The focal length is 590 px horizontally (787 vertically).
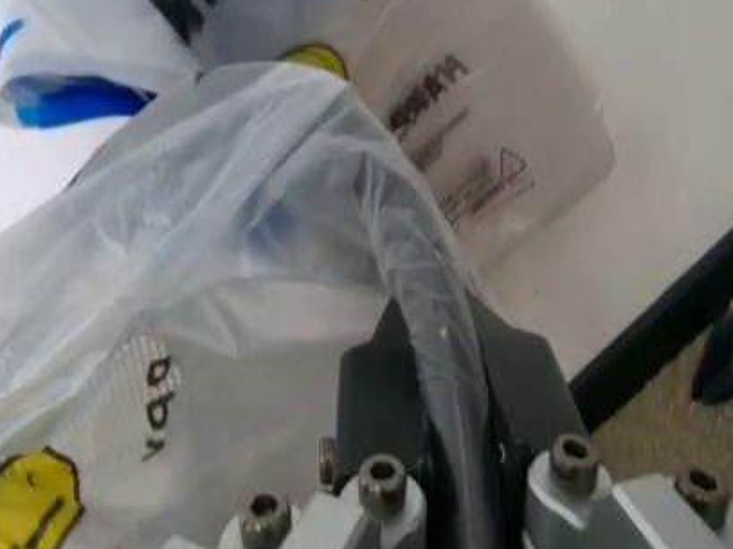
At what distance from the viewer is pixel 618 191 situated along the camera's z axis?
0.426 m

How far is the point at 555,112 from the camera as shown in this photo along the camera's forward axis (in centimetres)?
37.2

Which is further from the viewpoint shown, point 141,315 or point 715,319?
point 715,319

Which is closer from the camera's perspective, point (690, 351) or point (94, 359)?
point (94, 359)

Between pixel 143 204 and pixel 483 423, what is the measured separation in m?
0.095

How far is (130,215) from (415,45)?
0.831ft

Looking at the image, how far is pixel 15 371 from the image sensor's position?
15.7cm

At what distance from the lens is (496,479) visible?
0.098m

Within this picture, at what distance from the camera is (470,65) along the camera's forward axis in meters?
0.367

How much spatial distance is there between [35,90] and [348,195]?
0.197 m

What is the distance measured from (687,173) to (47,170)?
1.475 feet

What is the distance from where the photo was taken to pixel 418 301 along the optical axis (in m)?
0.110

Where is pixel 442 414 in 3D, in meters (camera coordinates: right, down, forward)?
(0.013, 0.018, 0.100)

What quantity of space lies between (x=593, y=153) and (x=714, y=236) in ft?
0.461

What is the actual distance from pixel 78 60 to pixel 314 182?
0.168m

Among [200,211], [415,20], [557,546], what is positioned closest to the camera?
[557,546]

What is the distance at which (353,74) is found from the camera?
0.379 meters

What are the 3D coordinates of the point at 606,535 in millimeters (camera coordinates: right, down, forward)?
(33, 27, 78)

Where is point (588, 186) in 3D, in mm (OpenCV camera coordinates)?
(149, -44, 399)

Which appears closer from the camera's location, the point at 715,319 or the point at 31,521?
the point at 31,521

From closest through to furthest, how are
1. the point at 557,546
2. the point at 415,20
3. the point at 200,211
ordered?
the point at 557,546, the point at 200,211, the point at 415,20

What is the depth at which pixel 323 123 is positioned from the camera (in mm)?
131

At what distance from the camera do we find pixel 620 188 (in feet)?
1.396
